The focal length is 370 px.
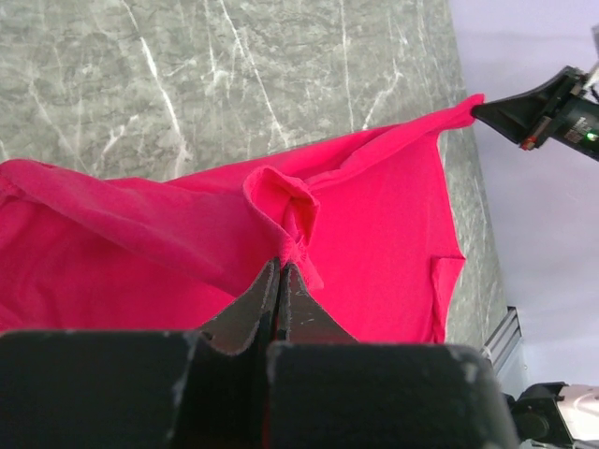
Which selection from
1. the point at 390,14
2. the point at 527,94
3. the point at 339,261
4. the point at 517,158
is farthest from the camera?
the point at 517,158

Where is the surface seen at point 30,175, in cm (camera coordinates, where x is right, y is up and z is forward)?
(-15.9, 3.1, 21.5)

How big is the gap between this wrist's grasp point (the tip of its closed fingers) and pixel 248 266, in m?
0.047

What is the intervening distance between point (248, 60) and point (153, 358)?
382mm

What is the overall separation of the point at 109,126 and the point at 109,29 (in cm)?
7.7

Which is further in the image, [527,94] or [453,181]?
[453,181]

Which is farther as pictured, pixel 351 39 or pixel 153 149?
pixel 351 39

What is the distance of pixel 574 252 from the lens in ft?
2.297

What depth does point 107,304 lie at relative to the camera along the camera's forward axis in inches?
9.90

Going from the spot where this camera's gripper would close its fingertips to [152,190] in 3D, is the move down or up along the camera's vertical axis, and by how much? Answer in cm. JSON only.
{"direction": "up", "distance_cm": 4.3}

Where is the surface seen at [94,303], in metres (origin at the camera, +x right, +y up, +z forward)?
(-0.138, -0.052, 0.247)

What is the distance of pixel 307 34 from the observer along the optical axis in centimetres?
42.8

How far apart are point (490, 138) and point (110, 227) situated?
73.7cm

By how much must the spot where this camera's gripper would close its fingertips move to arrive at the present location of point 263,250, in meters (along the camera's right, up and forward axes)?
(-0.012, 0.006, 0.036)

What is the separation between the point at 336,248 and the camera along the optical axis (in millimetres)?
429

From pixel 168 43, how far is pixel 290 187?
193mm

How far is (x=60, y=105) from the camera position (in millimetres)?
253

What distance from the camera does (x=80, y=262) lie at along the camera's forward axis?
0.798 ft

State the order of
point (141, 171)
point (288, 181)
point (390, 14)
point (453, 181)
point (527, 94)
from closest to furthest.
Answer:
point (288, 181), point (141, 171), point (527, 94), point (390, 14), point (453, 181)

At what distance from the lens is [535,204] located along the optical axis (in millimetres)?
713

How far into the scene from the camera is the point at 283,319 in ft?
0.298

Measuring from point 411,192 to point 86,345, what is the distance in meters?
0.553

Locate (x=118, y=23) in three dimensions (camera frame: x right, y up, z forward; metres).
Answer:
(-0.141, 0.159, 0.284)

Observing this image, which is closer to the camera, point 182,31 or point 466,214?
point 182,31

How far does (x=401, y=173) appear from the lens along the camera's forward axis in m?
0.535

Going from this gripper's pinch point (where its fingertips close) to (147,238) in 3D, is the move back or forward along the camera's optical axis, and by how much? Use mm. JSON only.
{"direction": "forward", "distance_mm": 67}

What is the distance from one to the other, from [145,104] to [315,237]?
0.213 metres
